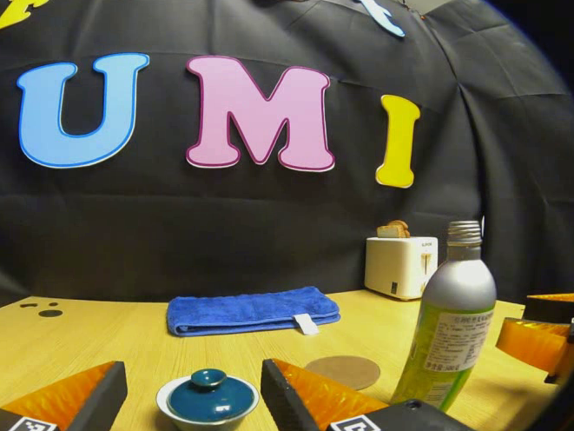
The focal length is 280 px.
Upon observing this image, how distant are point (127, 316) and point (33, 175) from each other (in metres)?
0.429

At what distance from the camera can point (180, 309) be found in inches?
19.50

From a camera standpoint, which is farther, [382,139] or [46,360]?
[382,139]

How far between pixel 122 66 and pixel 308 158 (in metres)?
0.505

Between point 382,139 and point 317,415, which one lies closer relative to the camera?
point 317,415

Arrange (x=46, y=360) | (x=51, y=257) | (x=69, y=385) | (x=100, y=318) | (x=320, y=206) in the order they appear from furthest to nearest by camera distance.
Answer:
(x=320, y=206)
(x=51, y=257)
(x=100, y=318)
(x=46, y=360)
(x=69, y=385)

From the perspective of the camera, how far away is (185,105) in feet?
1.783

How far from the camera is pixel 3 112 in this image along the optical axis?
34.9cm

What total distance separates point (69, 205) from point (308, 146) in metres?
0.585

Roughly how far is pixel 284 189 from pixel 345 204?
18.6cm

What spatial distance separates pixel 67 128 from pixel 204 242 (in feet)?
1.442

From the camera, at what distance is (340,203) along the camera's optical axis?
0.744m

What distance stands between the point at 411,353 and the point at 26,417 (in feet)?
0.743

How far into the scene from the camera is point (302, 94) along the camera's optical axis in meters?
0.643

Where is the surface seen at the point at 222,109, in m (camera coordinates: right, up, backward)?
(-0.127, 0.273, -0.574)

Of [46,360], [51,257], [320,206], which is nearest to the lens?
[46,360]

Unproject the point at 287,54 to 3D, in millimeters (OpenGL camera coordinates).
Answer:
(44, 476, -626)

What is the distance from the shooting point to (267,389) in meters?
0.122

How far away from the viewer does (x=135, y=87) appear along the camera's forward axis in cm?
48.9

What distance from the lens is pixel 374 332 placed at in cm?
44.1

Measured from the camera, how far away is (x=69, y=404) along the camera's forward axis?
0.194 feet

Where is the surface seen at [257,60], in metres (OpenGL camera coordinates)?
(-0.036, 0.436, -0.595)

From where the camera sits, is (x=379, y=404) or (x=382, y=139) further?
(x=382, y=139)
